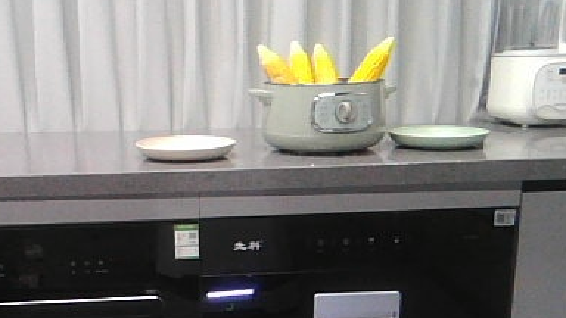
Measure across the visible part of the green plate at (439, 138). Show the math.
Physical span: about 17.6 cm
Endpoints: (391, 138), (485, 138)
Span in pixels = 485 - 391 = 94 px
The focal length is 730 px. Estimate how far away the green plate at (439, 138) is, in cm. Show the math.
Depth = focal length * physical span / span in pixels = 730 * 17.6 / 94 = 136.7 cm
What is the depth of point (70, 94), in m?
1.858
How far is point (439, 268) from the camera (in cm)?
136.0
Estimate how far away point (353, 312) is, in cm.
137.0
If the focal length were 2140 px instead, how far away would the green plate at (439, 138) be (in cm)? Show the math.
Depth = focal length * physical span / span in pixels = 2140 * 17.6 / 94 = 400.7 cm
